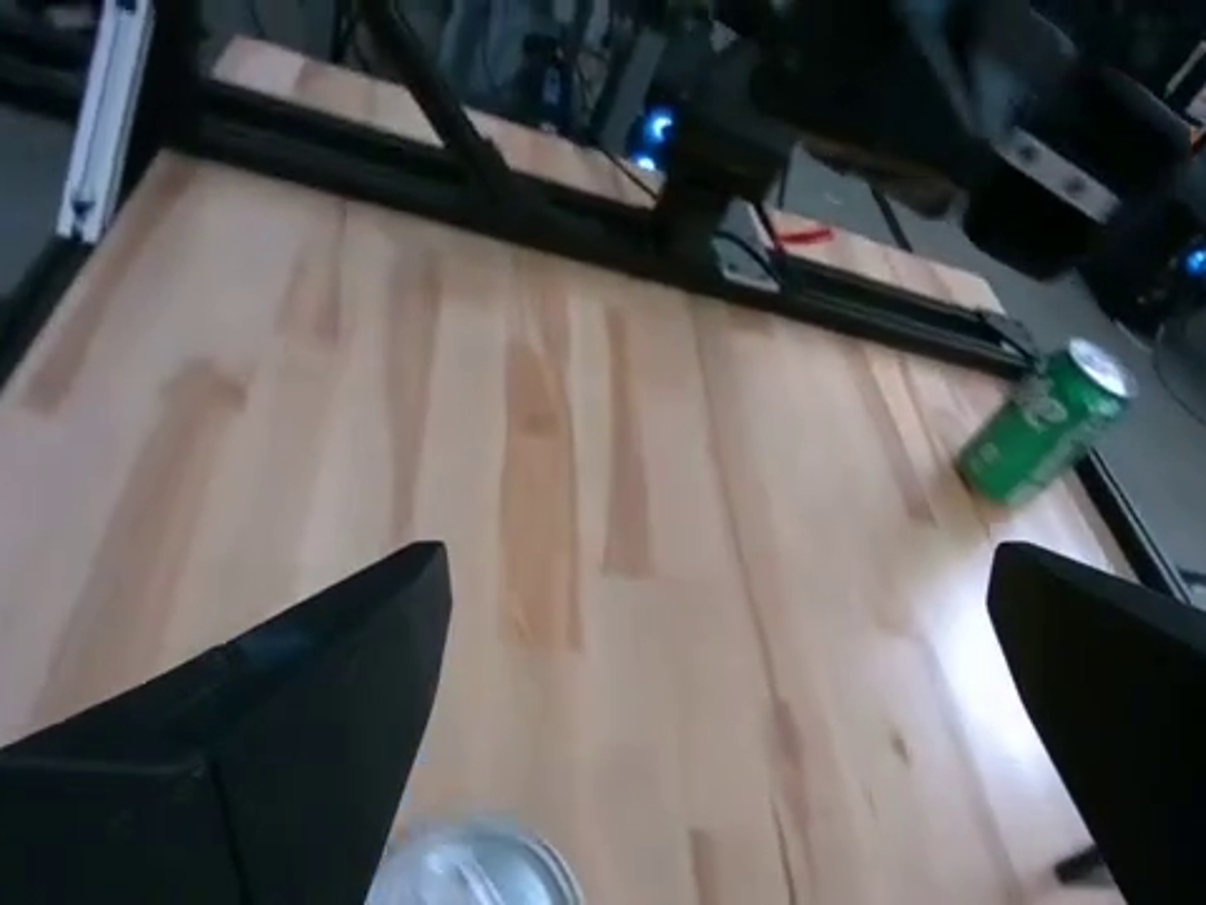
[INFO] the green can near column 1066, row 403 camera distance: 542 mm.
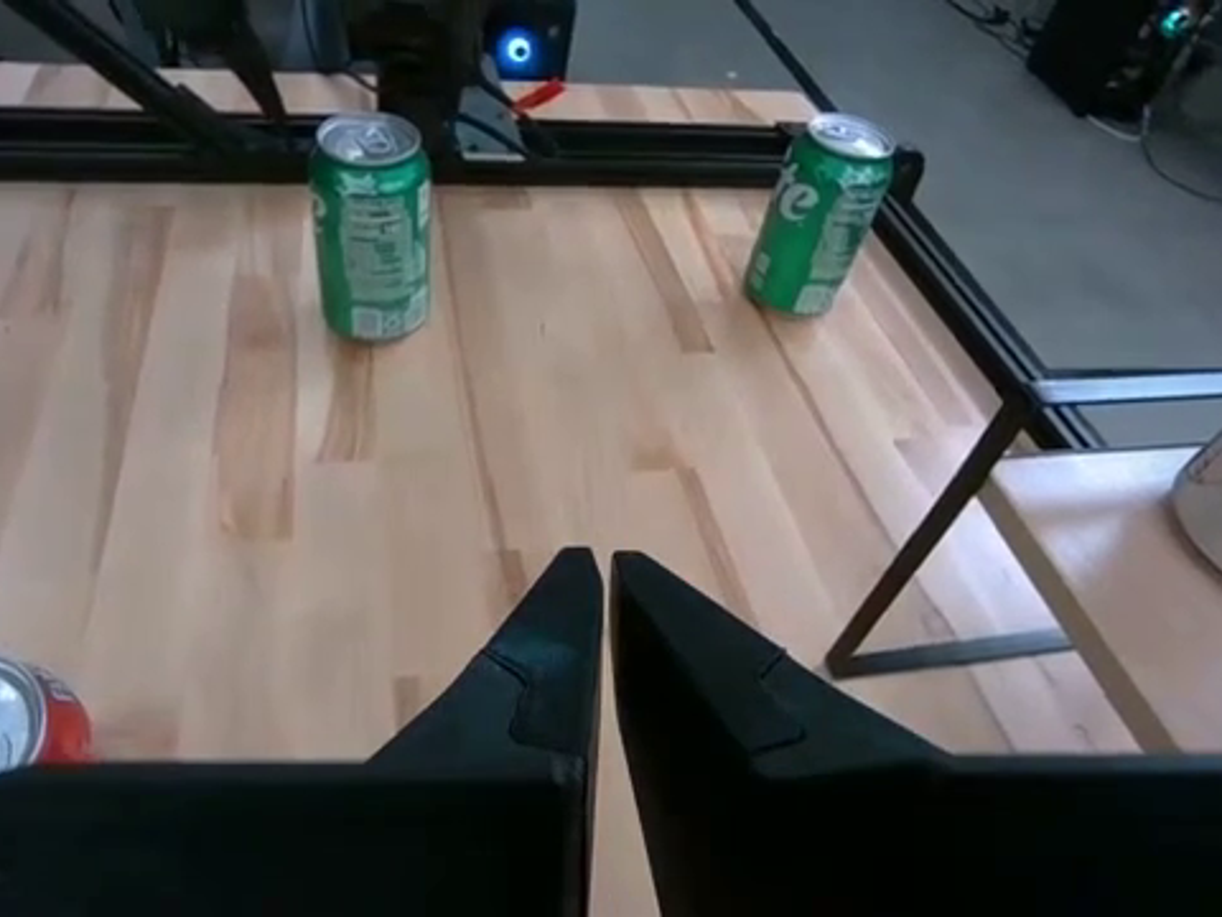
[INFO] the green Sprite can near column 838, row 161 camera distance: 488 mm.
